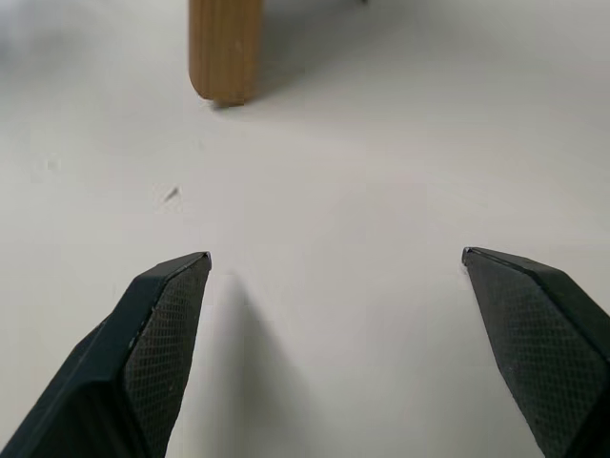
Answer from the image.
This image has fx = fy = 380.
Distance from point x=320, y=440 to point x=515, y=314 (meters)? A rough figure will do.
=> Somewhere around 0.05 meters.
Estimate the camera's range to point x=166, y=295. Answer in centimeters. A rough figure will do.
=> 7 centimeters or so.
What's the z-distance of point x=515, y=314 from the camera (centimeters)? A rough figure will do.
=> It's about 8 centimeters away.
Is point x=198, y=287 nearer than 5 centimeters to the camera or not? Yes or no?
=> No.
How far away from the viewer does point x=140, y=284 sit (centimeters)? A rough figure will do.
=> Around 7 centimeters.
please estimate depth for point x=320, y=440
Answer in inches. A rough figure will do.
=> It's about 3 inches away.
